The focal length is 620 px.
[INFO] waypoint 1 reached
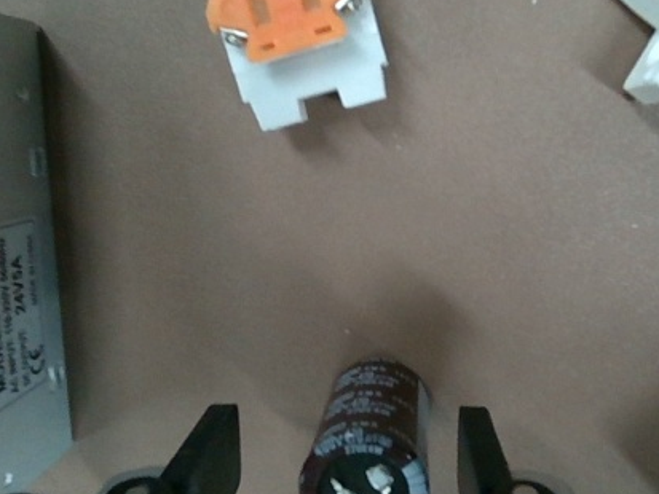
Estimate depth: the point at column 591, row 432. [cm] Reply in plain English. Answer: Looks like 17.4 cm.
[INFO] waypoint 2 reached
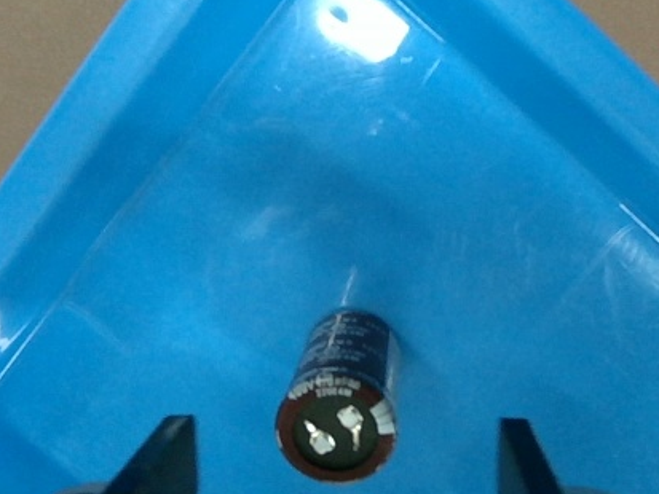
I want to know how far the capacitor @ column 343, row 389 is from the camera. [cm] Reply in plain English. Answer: About 15.2 cm from the camera.
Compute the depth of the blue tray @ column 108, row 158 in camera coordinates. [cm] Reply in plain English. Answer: Close to 17.6 cm.
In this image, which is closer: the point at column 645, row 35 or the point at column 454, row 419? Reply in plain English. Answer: The point at column 645, row 35.
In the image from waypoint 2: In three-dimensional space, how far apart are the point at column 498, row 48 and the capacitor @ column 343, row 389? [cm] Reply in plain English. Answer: 9.5 cm or so.
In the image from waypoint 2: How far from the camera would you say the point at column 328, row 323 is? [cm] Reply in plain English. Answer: Roughly 18.9 cm from the viewpoint.
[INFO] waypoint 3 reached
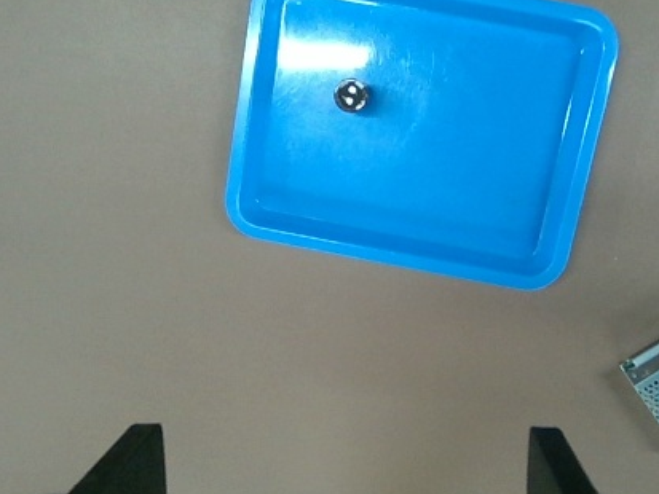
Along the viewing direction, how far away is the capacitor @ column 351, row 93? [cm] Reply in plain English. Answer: Estimated at 54.8 cm.
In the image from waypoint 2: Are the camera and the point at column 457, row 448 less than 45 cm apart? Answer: Yep.
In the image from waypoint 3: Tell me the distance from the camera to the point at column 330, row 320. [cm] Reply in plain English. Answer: That's 64.9 cm.
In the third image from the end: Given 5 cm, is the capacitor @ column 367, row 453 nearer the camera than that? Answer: Nope.
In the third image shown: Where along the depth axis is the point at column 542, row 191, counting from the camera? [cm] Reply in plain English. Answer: The depth is 59.0 cm.
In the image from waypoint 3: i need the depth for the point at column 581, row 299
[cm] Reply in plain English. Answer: That's 60.8 cm.
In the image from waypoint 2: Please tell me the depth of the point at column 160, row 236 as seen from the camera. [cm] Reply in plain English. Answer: It's 19.9 cm away.
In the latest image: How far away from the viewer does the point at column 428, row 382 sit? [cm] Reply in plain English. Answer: Maybe 64.9 cm.
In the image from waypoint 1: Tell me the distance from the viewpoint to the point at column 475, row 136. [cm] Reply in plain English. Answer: Looks like 16.2 cm.
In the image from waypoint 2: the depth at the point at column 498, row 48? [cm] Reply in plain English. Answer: About 15.5 cm.
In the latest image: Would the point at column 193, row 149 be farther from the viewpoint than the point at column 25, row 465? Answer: Nope.
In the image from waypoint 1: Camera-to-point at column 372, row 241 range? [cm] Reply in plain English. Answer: The camera is 17.3 cm from the point at column 372, row 241.
